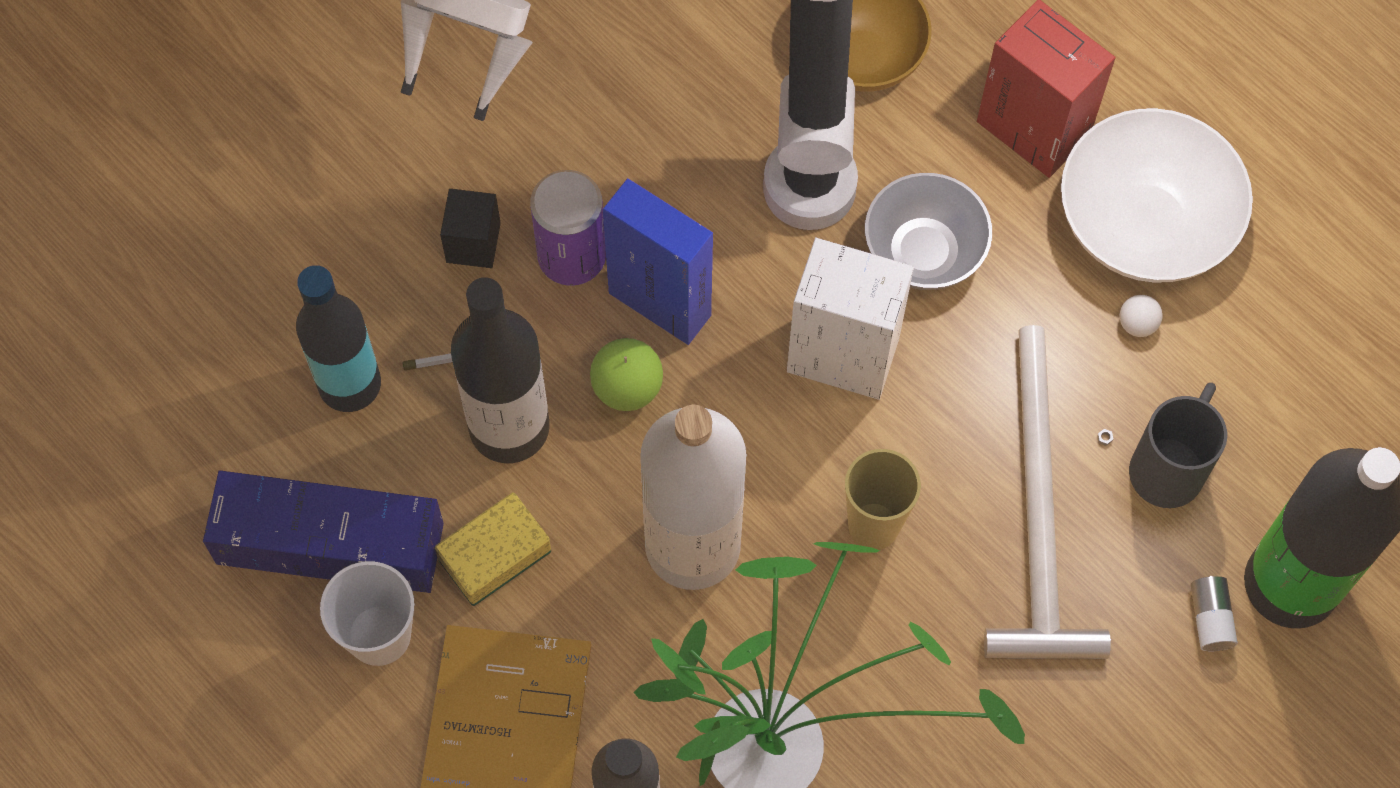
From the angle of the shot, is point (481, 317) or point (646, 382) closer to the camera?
point (481, 317)

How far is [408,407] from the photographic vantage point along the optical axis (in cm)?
230.7

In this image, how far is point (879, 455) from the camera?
85.69 inches

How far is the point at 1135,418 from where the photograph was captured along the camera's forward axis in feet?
7.565

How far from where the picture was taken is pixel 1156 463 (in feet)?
7.205

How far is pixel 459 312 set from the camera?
7.687 ft

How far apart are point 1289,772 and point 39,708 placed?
111.5 centimetres

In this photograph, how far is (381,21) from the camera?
8.071ft

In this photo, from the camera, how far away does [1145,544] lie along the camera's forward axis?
2260 mm

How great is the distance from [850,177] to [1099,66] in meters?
0.260

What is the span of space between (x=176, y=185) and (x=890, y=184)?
692 millimetres

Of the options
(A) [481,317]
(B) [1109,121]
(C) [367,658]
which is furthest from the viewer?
(B) [1109,121]

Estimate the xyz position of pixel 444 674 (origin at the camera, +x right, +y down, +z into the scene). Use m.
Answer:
(-0.228, 0.251, 2.199)

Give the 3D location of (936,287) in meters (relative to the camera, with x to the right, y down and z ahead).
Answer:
(0.222, -0.100, 2.305)

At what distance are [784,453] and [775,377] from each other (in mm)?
77

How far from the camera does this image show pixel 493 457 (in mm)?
2278

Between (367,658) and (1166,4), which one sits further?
(1166,4)

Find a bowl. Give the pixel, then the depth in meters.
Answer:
(1156,195), 2.388 meters
